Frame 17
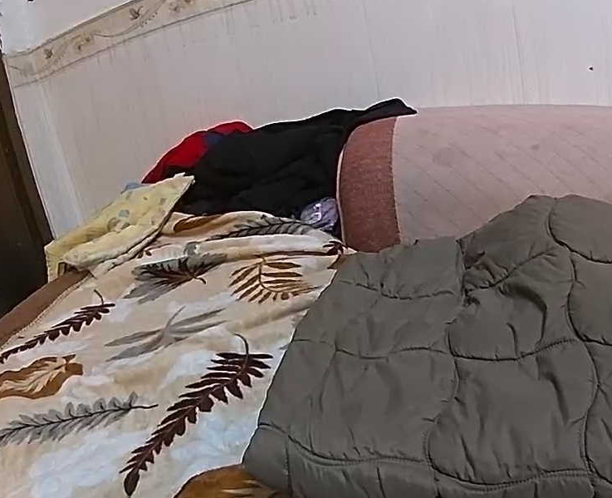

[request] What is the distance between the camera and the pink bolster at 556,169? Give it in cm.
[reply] 73.1 centimeters
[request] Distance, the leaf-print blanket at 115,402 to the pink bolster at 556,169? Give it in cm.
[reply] 70.3 centimeters
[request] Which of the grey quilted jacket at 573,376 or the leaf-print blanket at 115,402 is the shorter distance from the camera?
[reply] the grey quilted jacket
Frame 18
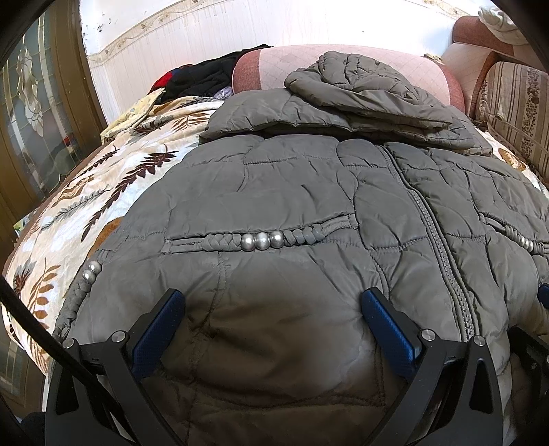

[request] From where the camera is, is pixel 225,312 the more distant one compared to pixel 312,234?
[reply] no
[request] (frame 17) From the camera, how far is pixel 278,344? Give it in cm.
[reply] 57.5 centimeters
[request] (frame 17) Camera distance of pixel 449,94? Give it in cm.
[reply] 101.0 centimeters
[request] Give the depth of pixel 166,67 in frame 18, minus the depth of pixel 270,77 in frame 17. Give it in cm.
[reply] -40.7 centimeters
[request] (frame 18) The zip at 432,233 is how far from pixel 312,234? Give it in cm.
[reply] 8.3 centimeters
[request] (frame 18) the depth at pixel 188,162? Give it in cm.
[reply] 21.8 centimeters
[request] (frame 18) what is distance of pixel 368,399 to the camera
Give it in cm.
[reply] 5.9 centimeters
